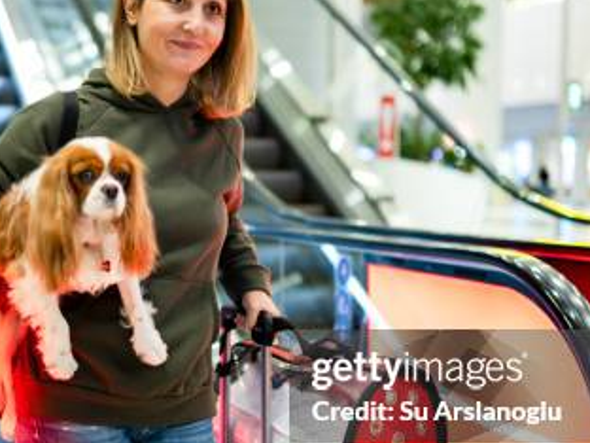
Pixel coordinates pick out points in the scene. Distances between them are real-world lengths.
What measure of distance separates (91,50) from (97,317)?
22.9 ft

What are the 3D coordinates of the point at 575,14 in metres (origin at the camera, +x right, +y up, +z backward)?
(5.63, 4.16, -24.26)

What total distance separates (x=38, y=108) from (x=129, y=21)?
0.24 m

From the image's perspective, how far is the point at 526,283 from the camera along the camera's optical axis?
3.40 meters

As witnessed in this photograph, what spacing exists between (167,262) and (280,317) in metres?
0.37

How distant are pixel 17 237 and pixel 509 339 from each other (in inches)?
77.0

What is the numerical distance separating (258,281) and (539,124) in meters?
26.3

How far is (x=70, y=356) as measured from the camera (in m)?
1.93

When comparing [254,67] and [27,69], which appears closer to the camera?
[254,67]

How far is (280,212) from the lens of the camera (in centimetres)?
664

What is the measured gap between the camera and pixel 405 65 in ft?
55.1

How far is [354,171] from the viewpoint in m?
8.50

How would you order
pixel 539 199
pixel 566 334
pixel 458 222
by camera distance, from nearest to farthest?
1. pixel 566 334
2. pixel 539 199
3. pixel 458 222

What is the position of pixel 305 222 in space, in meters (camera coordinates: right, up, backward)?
(0.05, -0.01, -6.25)

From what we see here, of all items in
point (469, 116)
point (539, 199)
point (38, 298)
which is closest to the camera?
point (38, 298)

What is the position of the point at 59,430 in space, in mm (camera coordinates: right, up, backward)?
(-408, -364, -1989)

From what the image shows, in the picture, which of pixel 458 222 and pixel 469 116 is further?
pixel 469 116

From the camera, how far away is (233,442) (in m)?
2.75

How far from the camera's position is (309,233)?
530 centimetres

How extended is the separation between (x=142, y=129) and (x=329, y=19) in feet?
25.3

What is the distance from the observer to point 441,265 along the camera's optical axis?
420 cm

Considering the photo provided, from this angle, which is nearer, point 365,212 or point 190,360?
point 190,360

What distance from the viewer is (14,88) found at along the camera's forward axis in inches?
317
